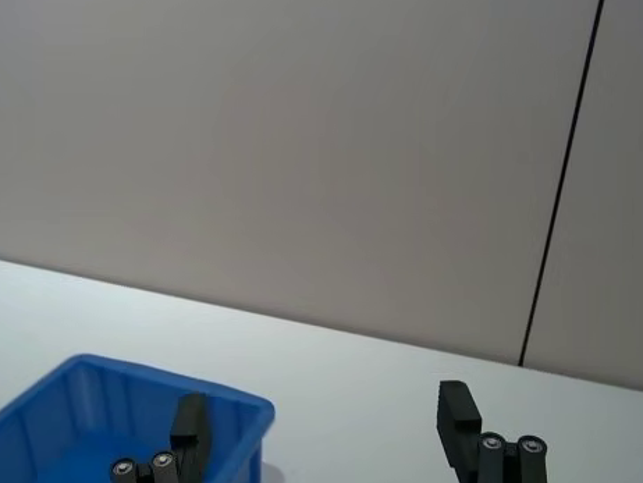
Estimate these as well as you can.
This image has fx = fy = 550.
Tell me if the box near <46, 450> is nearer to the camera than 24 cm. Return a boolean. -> false
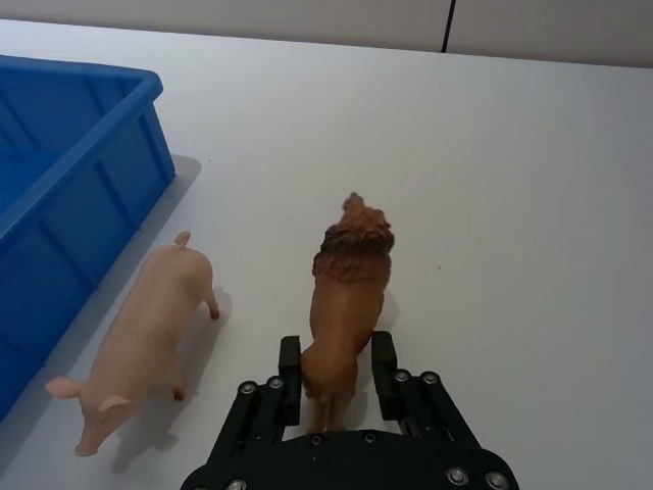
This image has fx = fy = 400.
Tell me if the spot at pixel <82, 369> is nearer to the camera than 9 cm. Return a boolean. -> false
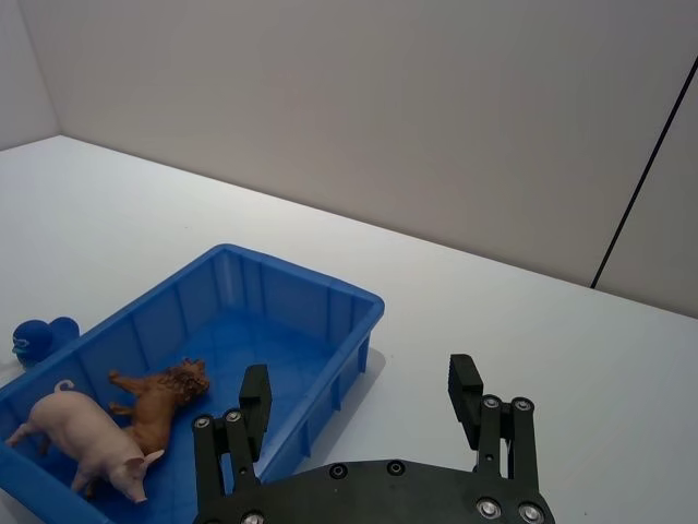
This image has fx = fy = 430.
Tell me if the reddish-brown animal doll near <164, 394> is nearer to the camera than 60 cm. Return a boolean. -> true
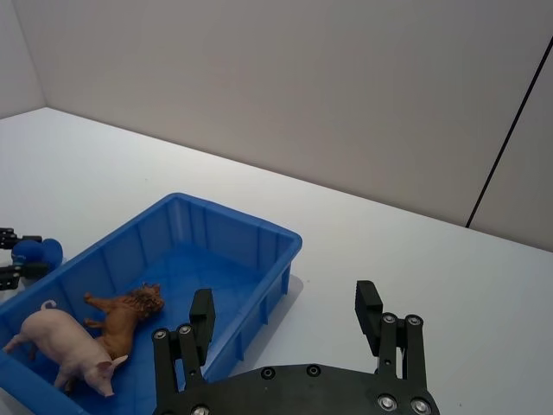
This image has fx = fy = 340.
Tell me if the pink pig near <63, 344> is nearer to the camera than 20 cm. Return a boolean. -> false
